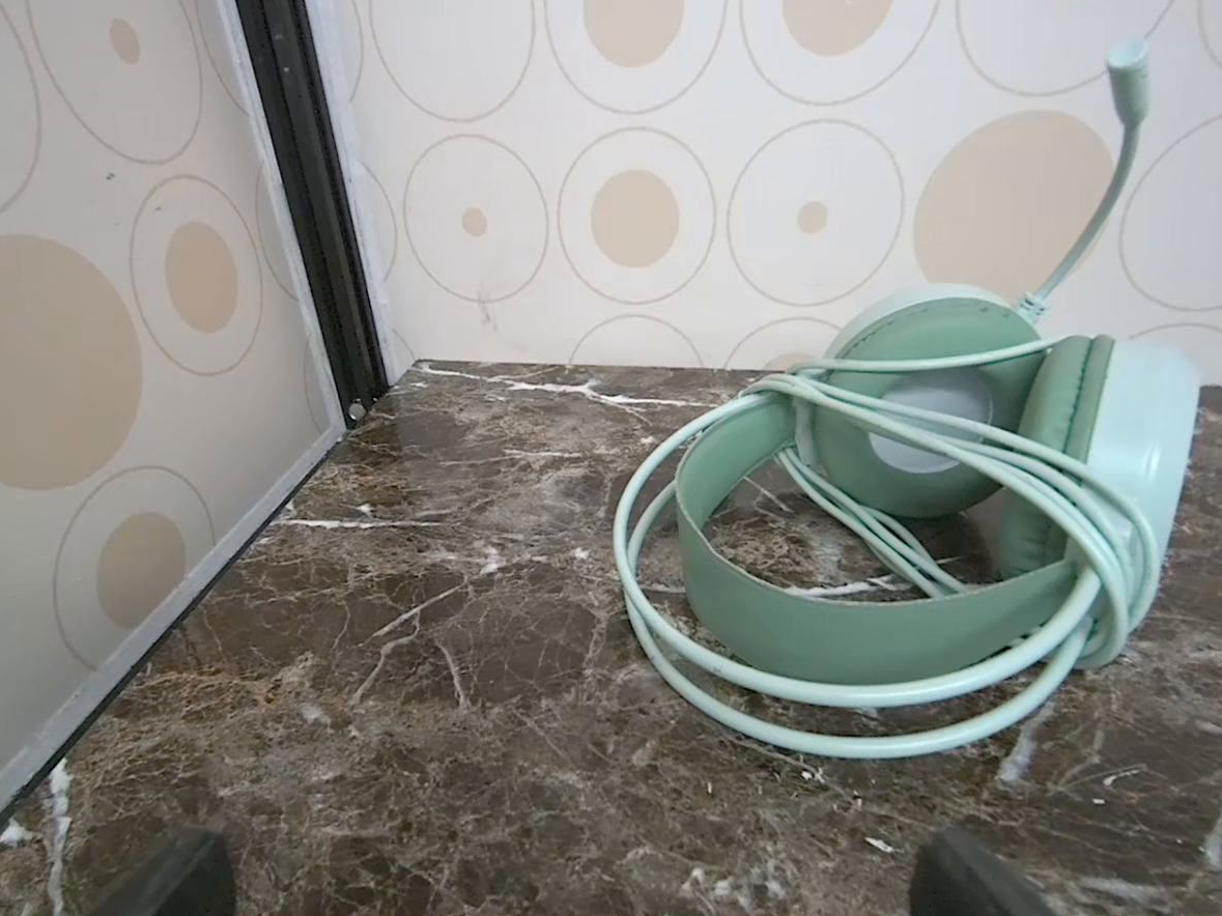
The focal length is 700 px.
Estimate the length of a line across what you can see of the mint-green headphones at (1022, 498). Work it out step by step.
Physical size ≈ 14.9 cm
Endpoints: (862, 314), (1134, 627)
Apparent size = √((1134 − 862)² + (627 − 314)²) = 415 px
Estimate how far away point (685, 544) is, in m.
0.275
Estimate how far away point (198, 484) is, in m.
0.408
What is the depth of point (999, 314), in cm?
28.6
